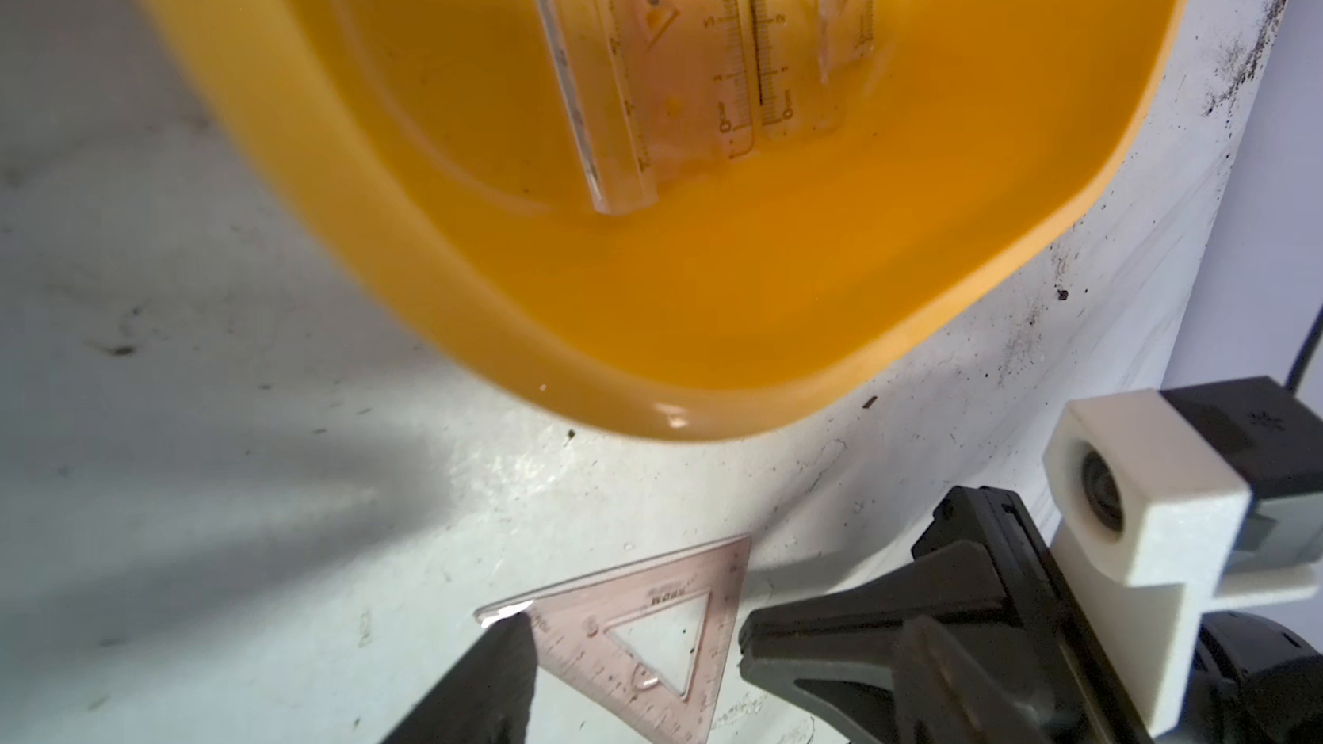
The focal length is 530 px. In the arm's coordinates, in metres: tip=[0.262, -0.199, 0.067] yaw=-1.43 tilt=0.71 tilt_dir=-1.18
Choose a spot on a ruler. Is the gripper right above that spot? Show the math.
Ruler: pixel (579, 612)
Where the gripper would land: (589, 511)
Gap right in the image ≈ -0.005 m
Gap up in the image ≈ -0.027 m
Image right, in the arm's axes = (cos(yaw), sin(yaw)) = (cos(-1.43), sin(-1.43)) = (0.140, -0.990)
Image up, in the arm's axes = (-sin(yaw), cos(yaw)) = (0.990, 0.140)
Move = gap right × image right + gap up × image up = -0.005 × (0.140, -0.990) + (-0.027) × (0.990, 0.140) = (-0.027, 0.001) m
New position = tip + move = (0.262, -0.199) + (-0.027, 0.001) = (0.235, -0.198) m
Length of the move = √((-0.027)² + 0.001²) = 0.027 m
Lined up (within 0.02 m)? 0.027 ≥ 0.02, so no
